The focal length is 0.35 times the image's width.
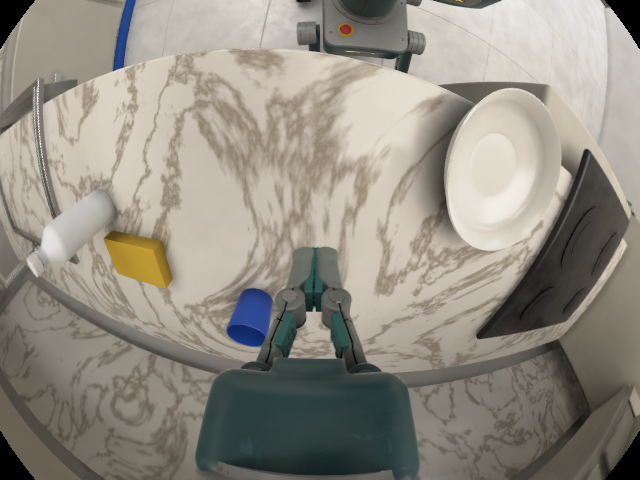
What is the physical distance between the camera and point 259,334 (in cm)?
35.2

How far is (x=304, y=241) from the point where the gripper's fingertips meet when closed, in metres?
0.197

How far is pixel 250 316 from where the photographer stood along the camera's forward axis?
314 mm

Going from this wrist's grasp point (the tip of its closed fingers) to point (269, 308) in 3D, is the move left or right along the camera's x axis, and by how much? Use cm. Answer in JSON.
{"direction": "left", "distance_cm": 8.2}

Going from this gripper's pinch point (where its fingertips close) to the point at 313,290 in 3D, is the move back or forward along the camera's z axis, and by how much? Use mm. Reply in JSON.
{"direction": "back", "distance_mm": 21}

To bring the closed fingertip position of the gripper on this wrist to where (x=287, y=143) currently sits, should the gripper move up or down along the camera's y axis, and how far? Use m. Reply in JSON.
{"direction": "up", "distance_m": 0.127}

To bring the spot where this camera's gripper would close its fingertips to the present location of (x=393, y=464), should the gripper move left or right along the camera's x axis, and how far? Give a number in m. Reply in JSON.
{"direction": "right", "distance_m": 0.019}

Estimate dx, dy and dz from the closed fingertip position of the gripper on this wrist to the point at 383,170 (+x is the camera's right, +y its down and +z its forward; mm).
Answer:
(80, -100, 137)

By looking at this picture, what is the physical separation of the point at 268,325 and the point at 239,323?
5.2 cm

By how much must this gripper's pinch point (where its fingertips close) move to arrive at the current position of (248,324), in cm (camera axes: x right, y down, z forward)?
(-10.2, 10.8, 18.2)

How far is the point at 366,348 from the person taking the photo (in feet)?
1.575

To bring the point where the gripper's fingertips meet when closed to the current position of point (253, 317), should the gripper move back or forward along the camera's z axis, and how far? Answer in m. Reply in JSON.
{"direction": "forward", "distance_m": 0.196}

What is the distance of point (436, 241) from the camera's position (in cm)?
31.2

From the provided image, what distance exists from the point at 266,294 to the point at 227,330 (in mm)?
92

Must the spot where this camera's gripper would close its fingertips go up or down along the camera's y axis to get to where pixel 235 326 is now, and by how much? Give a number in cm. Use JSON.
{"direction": "down", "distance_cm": 13.1}

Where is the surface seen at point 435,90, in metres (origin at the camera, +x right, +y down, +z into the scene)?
(0.135, -0.174, 0.197)

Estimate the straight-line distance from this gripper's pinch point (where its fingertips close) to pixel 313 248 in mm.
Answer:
12

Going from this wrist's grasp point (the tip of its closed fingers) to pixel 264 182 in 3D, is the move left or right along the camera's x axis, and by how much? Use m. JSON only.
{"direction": "left", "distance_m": 0.066}

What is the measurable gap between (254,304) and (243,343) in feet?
0.248

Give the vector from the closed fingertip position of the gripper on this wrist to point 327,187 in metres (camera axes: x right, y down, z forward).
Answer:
(0.012, -0.080, 0.151)
